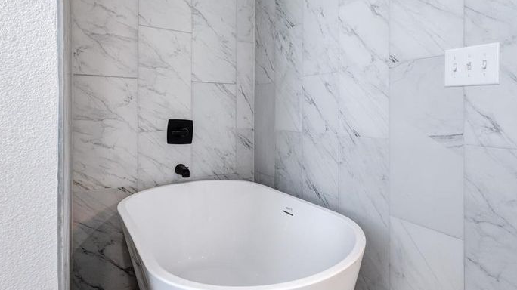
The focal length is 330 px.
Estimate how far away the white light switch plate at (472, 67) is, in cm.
101.7
